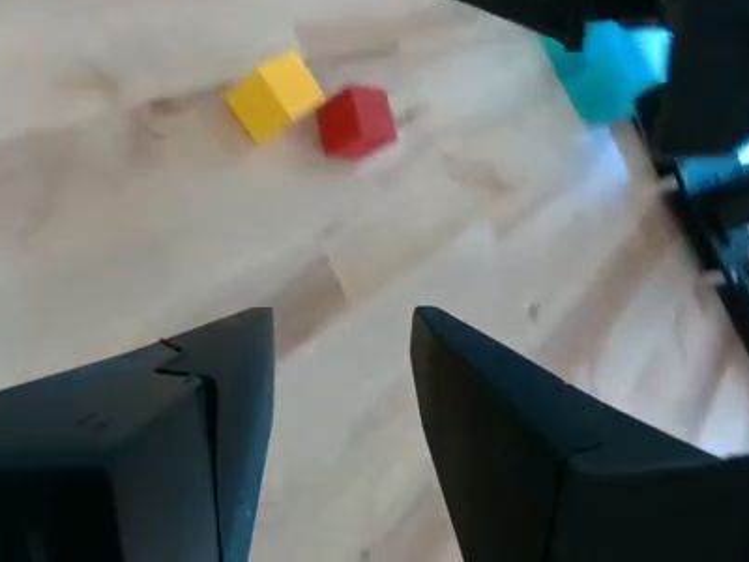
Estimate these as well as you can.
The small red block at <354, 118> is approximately 4 centimetres in width.
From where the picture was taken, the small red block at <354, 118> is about 32 centimetres away.
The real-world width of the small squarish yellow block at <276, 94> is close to 4 centimetres.
